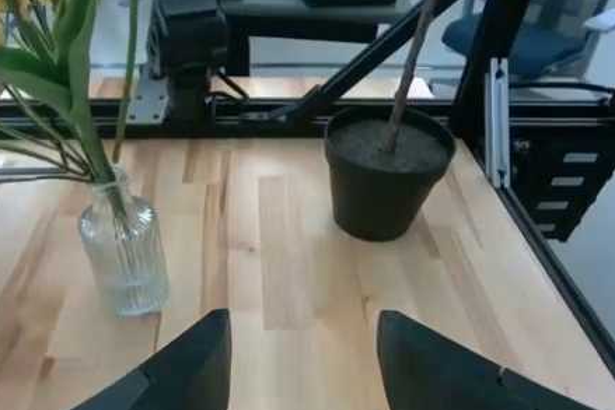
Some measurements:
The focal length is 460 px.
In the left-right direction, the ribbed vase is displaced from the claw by 4.6 inches left.
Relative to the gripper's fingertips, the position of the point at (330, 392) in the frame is lower.
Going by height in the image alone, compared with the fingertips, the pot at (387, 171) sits higher.
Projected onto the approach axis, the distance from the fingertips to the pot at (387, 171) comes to 11.7 inches.
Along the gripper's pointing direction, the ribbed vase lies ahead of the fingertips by 8.8 inches.
